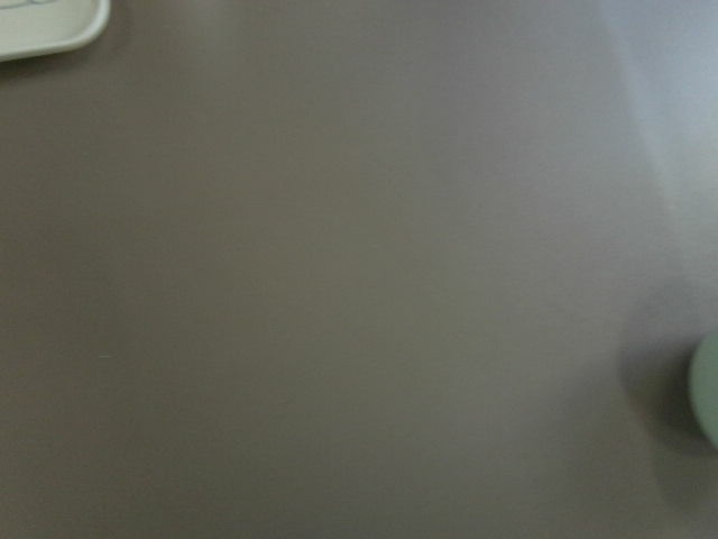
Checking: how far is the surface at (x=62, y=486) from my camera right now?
Approx. 29.8 centimeters.
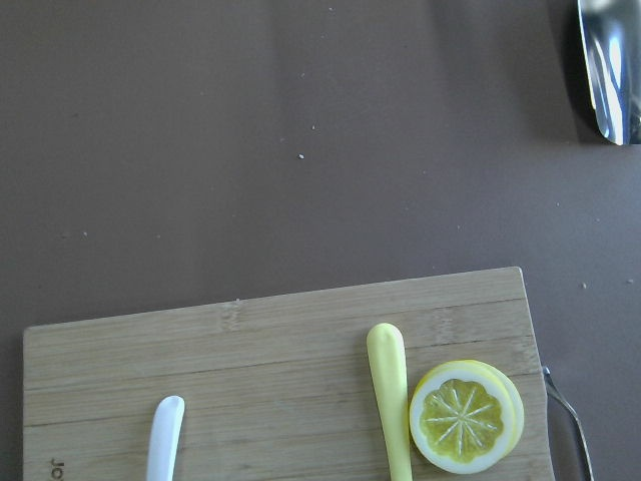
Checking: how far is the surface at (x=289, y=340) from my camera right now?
Approx. 29.2 centimeters.
